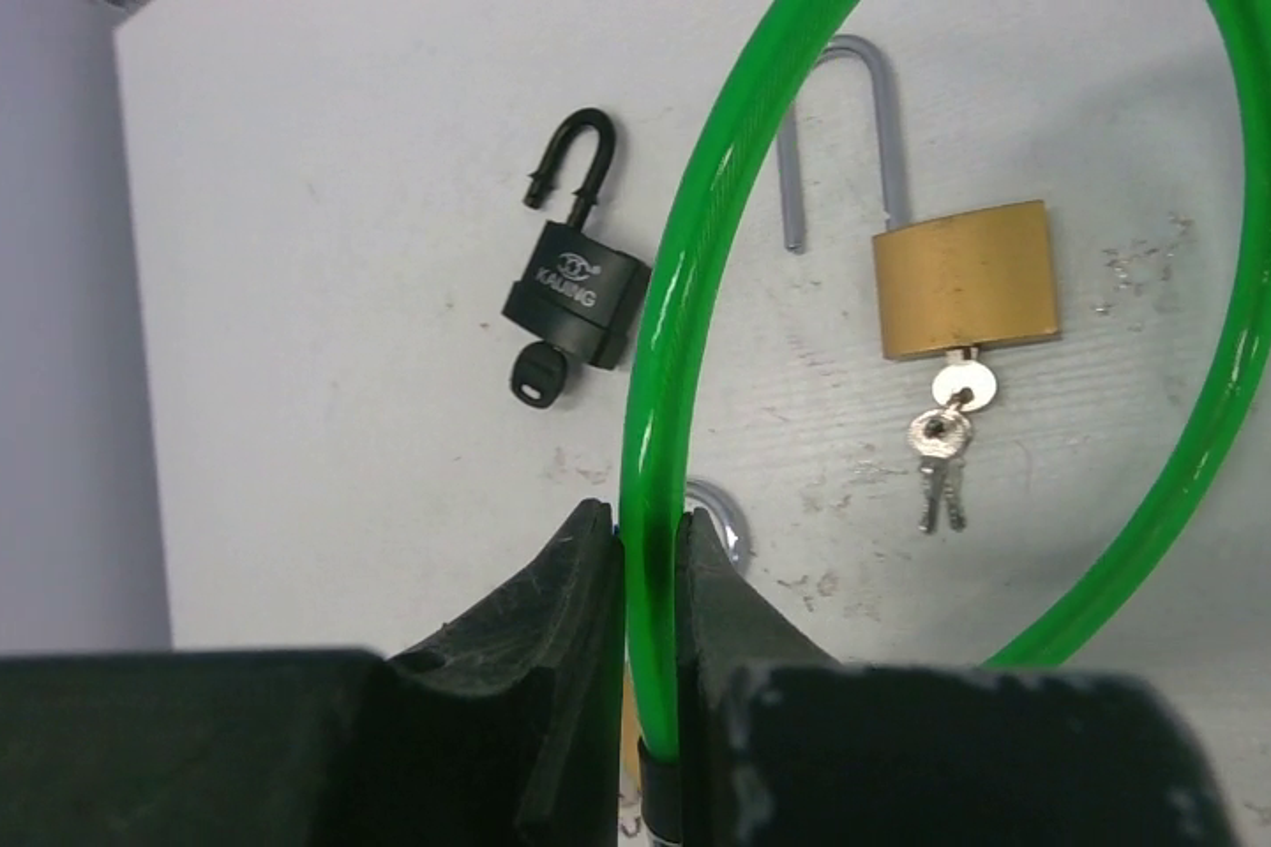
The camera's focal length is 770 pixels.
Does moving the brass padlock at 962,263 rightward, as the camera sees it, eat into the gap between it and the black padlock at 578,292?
No.
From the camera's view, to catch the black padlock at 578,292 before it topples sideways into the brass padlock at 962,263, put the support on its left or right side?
Right.
